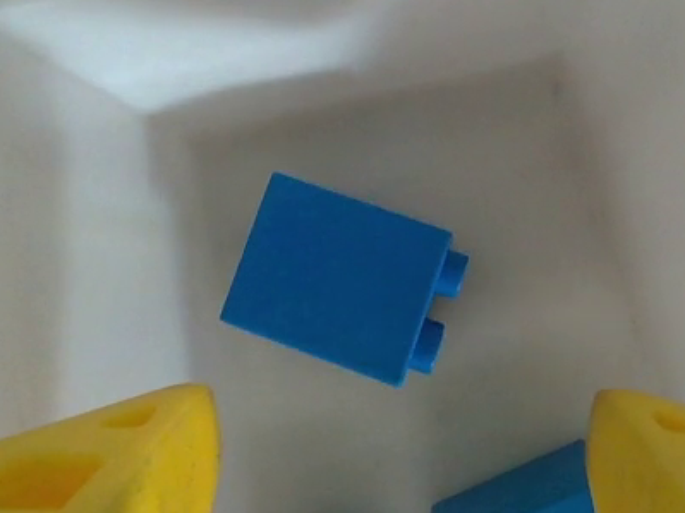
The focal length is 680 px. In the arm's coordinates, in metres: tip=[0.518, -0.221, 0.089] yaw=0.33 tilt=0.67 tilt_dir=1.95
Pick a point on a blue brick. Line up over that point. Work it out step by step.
Blue brick: pixel (332, 299)
Going straight down, the gripper lands at: (413, 381)
Gap right in the image ≈ -0.015 m
Gap up in the image ≈ 0.018 m
Image right, in the arm's axes = (cos(yaw), sin(yaw)) = (cos(0.33), sin(0.33)) = (0.946, 0.324)
Image up, in the arm's axes = (-sin(yaw), cos(yaw)) = (-0.324, 0.946)
Move = gap right × image right + gap up × image up = -0.015 × (0.946, 0.324) + 0.018 × (-0.324, 0.946) = (-0.020, 0.012) m
New position = tip + move = (0.518, -0.221) + (-0.020, 0.012) = (0.498, -0.209) m
Length of the move = √((-0.020)² + 0.012²) = 0.023 m
Lined up before moving (within 0.02 m)? 0.023 ≥ 0.02, so no
